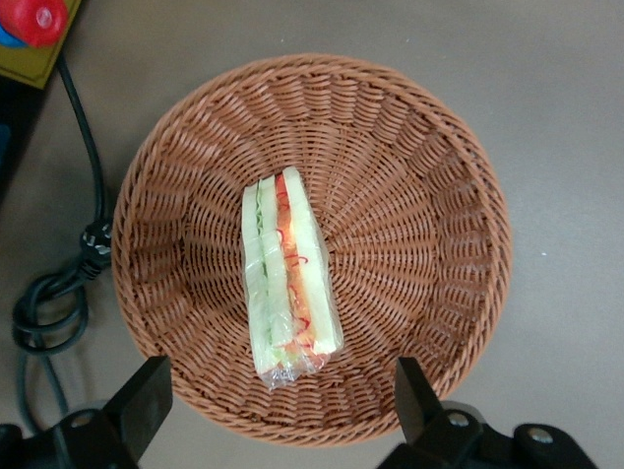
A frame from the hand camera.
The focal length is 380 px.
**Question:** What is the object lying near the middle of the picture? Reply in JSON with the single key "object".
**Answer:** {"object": "wrapped sandwich"}

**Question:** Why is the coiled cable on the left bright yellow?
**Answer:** The coiled cable on the left isn't bright yellow; it is dark, close to black.

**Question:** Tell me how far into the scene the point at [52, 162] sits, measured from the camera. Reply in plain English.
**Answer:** The z-distance from the camera to the point at [52, 162] is 33.4 centimeters.

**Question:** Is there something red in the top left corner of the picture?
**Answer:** Yes, there is a round red object in the top left corner.

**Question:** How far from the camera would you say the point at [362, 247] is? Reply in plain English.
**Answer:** In this image, the depth of the point at [362, 247] is roughly 31.3 centimeters.

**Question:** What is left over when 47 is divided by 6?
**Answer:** The remainder is 5, because 6 times 7 is 42.

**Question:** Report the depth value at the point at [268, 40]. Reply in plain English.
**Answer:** The point at [268, 40] lies at roughly 31.7 centimeters from the camera.

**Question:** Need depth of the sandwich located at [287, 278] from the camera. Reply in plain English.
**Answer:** The sandwich located at [287, 278] appears at a camera distance of 23.6 centimeters.

